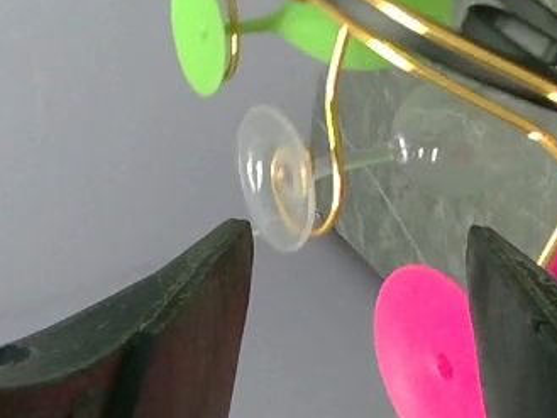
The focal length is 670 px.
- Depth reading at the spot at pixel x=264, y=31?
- 0.401 metres
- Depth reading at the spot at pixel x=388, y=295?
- 0.252 metres
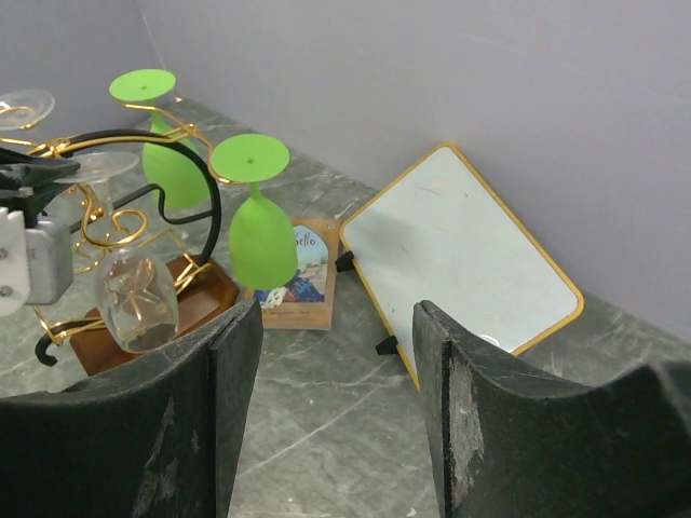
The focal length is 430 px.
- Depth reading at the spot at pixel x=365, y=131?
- 0.679 metres
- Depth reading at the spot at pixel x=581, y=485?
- 0.052 metres
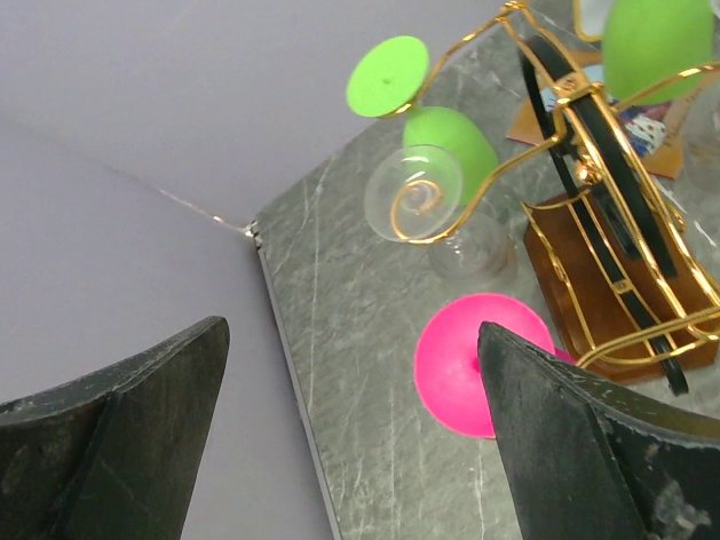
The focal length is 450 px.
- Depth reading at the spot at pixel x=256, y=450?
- 0.545 metres
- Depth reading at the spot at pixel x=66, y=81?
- 0.506 metres
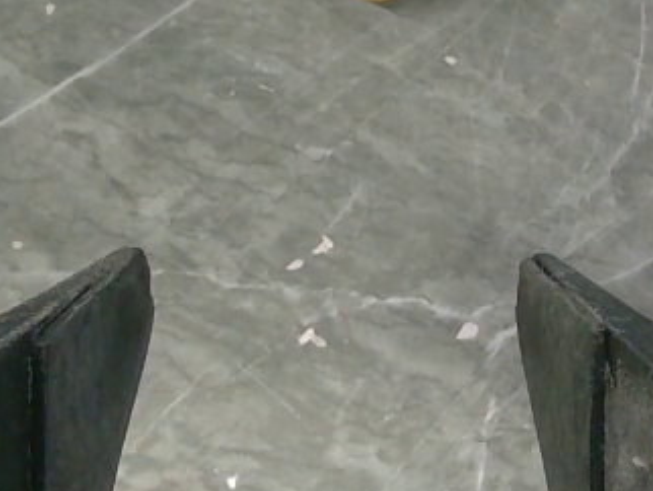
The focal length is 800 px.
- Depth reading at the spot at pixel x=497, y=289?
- 0.377 metres
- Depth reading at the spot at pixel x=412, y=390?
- 0.363 metres
